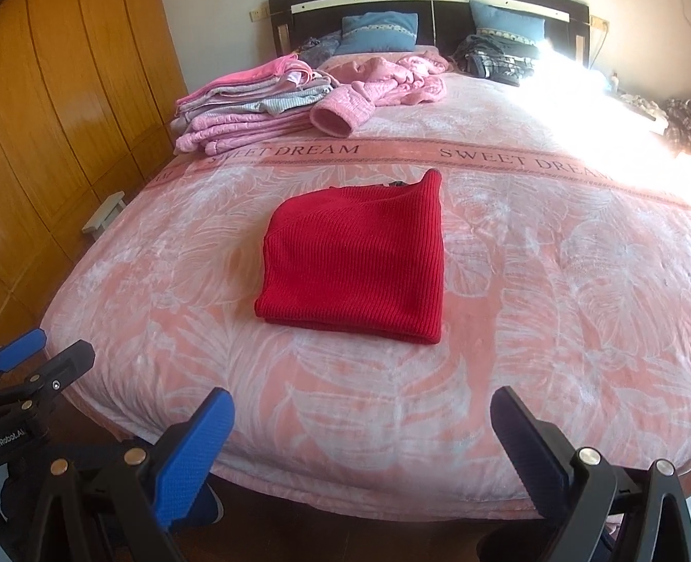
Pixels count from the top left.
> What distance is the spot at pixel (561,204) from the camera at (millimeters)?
448
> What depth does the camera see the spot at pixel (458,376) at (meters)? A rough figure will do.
0.28
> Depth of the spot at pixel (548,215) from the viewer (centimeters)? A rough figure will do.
43
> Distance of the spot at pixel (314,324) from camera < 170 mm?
No
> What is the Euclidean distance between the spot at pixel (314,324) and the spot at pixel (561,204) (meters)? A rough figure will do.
0.47
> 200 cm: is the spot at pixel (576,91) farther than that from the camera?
No
